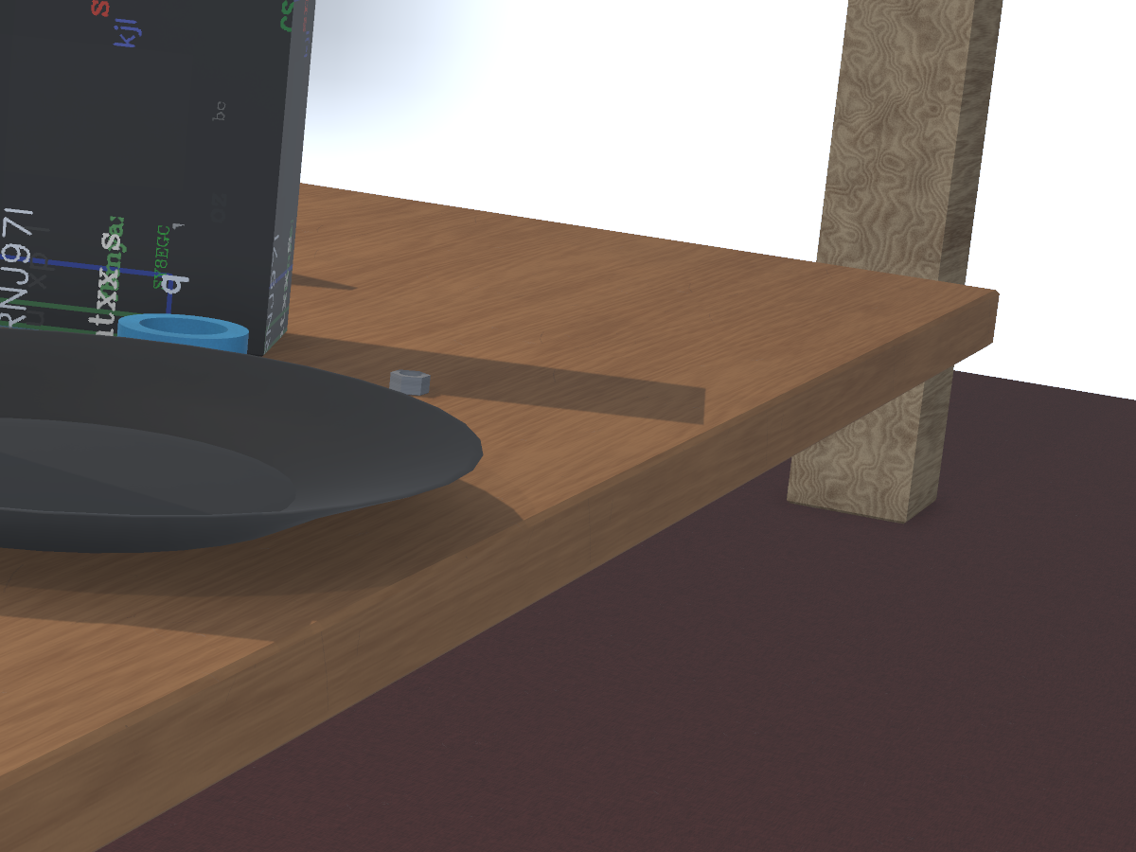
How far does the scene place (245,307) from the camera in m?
1.094

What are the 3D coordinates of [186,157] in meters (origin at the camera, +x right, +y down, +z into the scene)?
(-0.144, -0.101, 1.084)

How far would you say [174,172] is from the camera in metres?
1.085

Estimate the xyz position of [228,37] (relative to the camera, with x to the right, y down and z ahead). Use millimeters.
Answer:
(-127, -145, 1074)

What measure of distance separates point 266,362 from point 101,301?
15.4 centimetres

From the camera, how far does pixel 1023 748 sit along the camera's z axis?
305.8cm

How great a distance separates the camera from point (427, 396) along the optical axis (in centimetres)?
105.6

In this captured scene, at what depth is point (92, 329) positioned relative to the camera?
43.27 inches

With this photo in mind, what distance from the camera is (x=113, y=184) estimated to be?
1.088m

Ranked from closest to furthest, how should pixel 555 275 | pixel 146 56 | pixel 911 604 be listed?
pixel 146 56 → pixel 555 275 → pixel 911 604

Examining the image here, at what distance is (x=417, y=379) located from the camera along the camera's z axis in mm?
1054

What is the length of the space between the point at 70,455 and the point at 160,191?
227mm

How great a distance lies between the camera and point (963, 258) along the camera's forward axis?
4.122 metres

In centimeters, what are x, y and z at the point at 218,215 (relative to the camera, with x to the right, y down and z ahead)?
(-13.3, -8.0, 108.8)

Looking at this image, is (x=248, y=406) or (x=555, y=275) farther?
(x=555, y=275)

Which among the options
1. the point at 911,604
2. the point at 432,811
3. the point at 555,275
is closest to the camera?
the point at 555,275

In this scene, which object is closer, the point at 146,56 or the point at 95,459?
the point at 95,459

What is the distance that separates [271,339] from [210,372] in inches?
5.98

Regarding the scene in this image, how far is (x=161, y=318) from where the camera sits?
41.33 inches

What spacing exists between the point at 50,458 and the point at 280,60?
0.829ft

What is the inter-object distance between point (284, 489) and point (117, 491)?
5.3cm

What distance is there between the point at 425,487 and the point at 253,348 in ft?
1.005

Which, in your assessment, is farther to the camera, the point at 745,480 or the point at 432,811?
the point at 432,811
